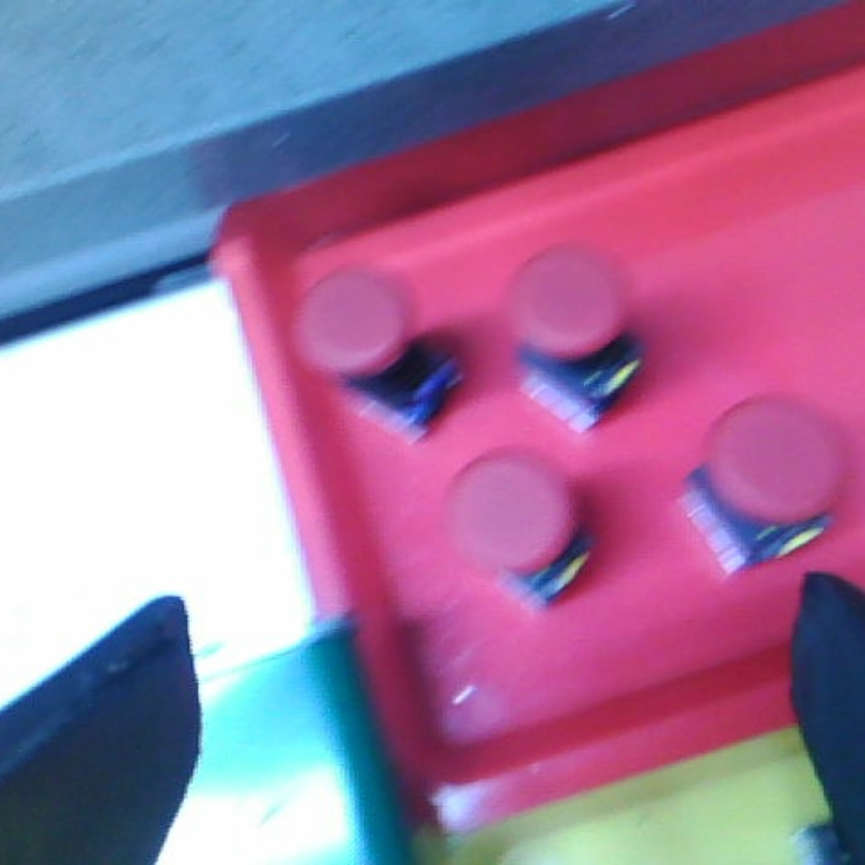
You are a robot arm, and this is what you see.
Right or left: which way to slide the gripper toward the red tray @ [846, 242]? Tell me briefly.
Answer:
Going by the photo, right.
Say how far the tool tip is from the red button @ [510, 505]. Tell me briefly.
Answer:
14.0cm from the fingertips.
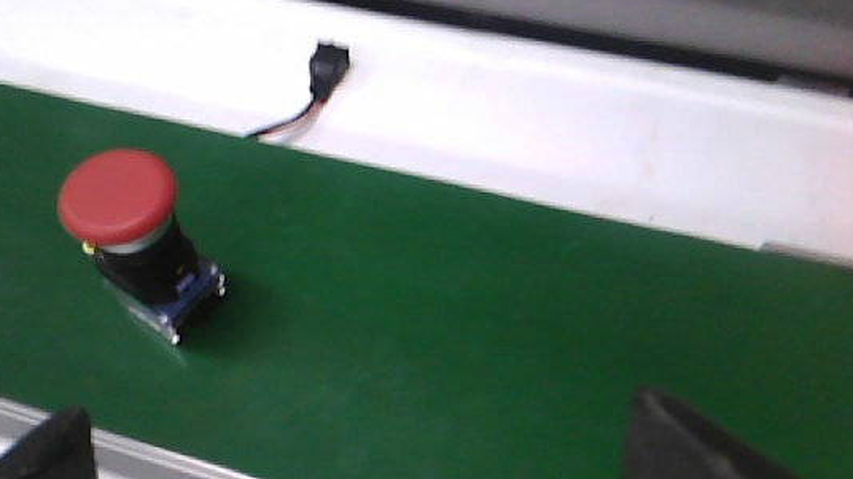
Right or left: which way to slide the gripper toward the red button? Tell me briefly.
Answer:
Going by the photo, left.
